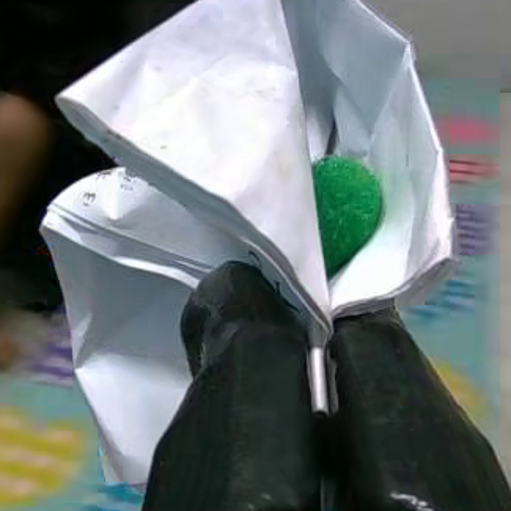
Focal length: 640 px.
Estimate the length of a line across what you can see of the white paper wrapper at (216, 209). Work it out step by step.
True span ≈ 7.1 cm
Opposite edges: (68, 308), (417, 77)
Span in the image = sqrt((417 - 68)^2 + (308 - 77)^2) = 419 px
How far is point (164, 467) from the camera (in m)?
0.062
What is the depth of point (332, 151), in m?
0.111
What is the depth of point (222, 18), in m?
0.107
